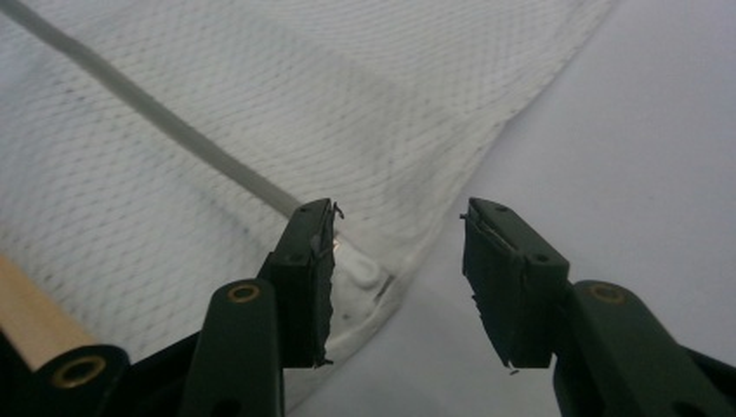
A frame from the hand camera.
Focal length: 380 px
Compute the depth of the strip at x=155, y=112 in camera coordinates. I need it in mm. 186
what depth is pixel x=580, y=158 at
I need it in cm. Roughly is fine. 18
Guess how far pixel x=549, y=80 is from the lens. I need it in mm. 191
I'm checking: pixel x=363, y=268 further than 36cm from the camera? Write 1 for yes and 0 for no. 0
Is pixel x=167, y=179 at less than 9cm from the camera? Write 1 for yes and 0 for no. 0
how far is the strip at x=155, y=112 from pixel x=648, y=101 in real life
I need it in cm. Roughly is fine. 24
